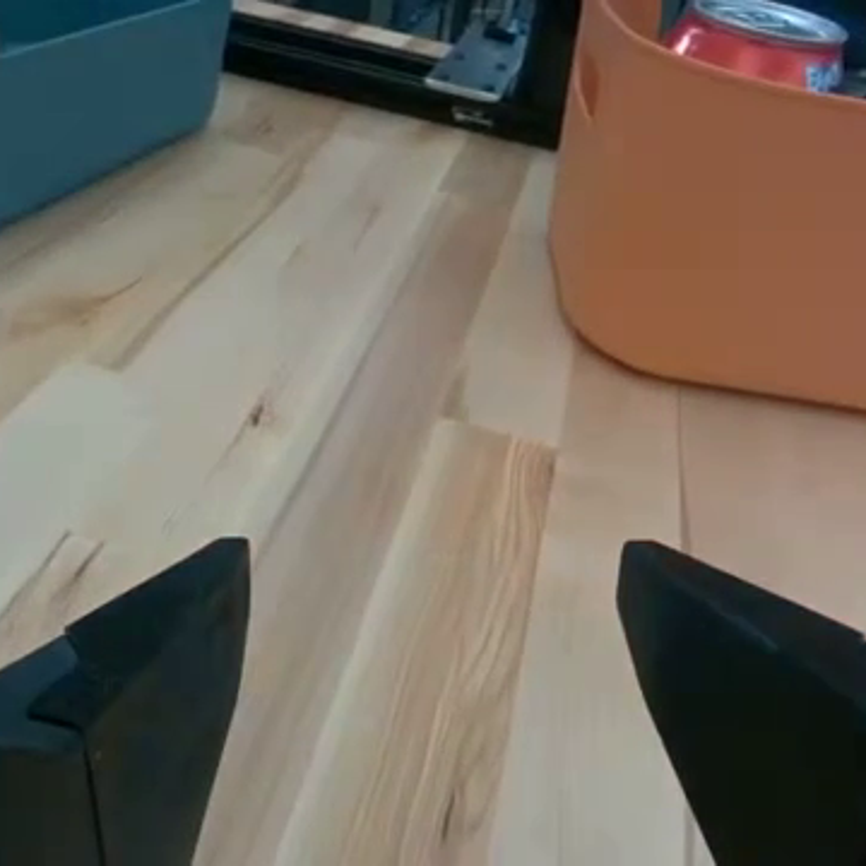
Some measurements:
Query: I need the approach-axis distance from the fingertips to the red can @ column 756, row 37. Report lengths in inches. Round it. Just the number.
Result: 7
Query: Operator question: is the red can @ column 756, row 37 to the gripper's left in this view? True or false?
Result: False.
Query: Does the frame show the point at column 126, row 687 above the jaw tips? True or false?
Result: False.
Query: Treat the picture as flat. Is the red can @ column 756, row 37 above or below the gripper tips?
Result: Above.
